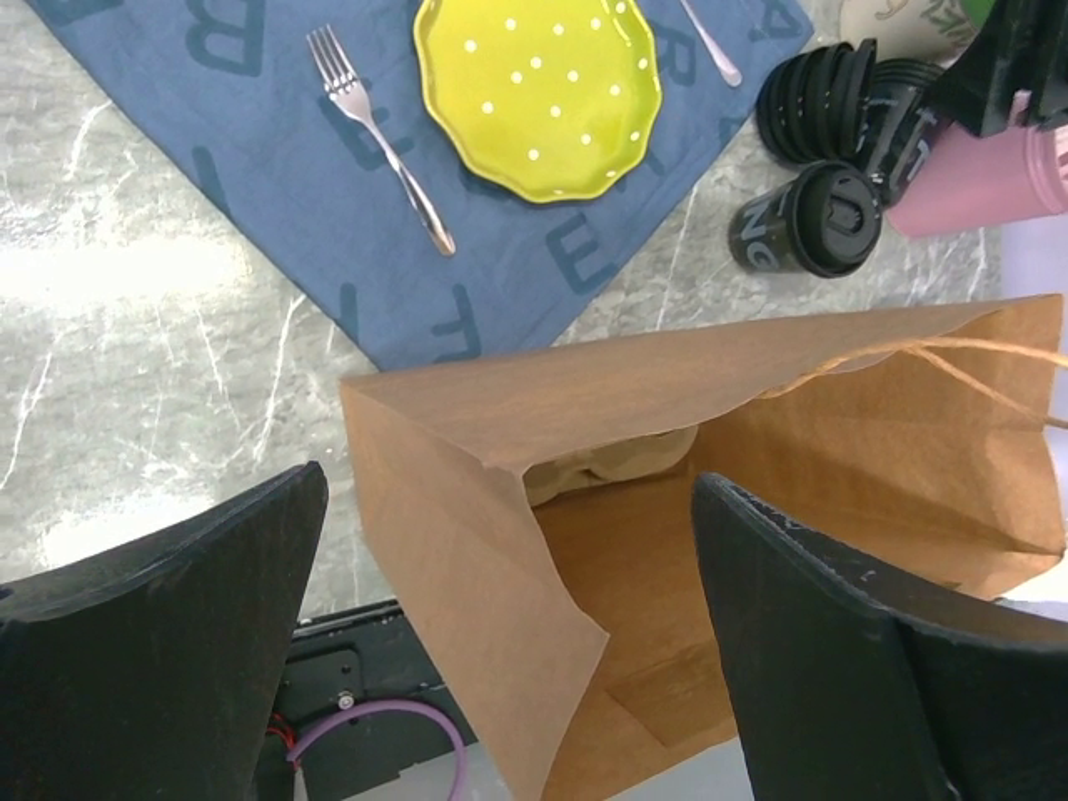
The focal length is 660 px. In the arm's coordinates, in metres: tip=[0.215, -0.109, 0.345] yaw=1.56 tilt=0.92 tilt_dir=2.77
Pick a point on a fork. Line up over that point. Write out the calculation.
Fork: at (346, 92)
Spot straight below the gripper: (323, 411)
Gap right in the picture: about 0.013 m
Gap up in the picture: about 0.217 m
Picture right, in the arm's axes = (cos(yaw), sin(yaw)) = (cos(1.56), sin(1.56)) = (0.011, 1.000)
Picture up, in the arm's axes = (-sin(yaw), cos(yaw)) = (-1.000, 0.011)
Move = gap right * picture right + gap up * picture up = 0.013 * (0.011, 1.000) + 0.217 * (-1.000, 0.011) = (-0.217, 0.015) m
New position = tip + move = (0.215, -0.109) + (-0.217, 0.015) = (-0.002, -0.094) m
Distance to move = sqrt((-0.217)^2 + 0.015^2) = 0.218 m
Lined up before the move (within 0.02 m)? 0.218 >= 0.02, so no
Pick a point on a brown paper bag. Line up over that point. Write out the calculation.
Brown paper bag: at (561, 616)
Spot straight below the gripper: (323, 411)
Gap right in the picture: about 0.033 m
Gap up in the picture: about -0.048 m
Picture right, in the arm's axes = (cos(yaw), sin(yaw)) = (cos(1.56), sin(1.56)) = (0.011, 1.000)
Picture up, in the arm's axes = (-sin(yaw), cos(yaw)) = (-1.000, 0.011)
Move = gap right * picture right + gap up * picture up = 0.033 * (0.011, 1.000) + (-0.048) * (-1.000, 0.011) = (0.048, 0.032) m
New position = tip + move = (0.215, -0.109) + (0.048, 0.032) = (0.263, -0.077) m
Distance to move = sqrt(0.048^2 + 0.032^2) = 0.058 m
Lined up before the move (within 0.02 m)? 0.058 >= 0.02, so no
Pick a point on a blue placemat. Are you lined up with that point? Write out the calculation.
Blue placemat: at (212, 75)
Spot straight below the gripper: (323, 411)
Gap right in the picture: about -0.069 m
Gap up in the picture: about 0.213 m
Picture right, in the arm's axes = (cos(yaw), sin(yaw)) = (cos(1.56), sin(1.56)) = (0.011, 1.000)
Picture up, in the arm's axes = (-sin(yaw), cos(yaw)) = (-1.000, 0.011)
Move = gap right * picture right + gap up * picture up = -0.069 * (0.011, 1.000) + 0.213 * (-1.000, 0.011) = (-0.214, -0.067) m
New position = tip + move = (0.215, -0.109) + (-0.214, -0.067) = (0.001, -0.176) m
Distance to move = sqrt((-0.214)^2 + (-0.067)^2) = 0.224 m
Lined up (within 0.02 m)? 0.224 >= 0.02, so no
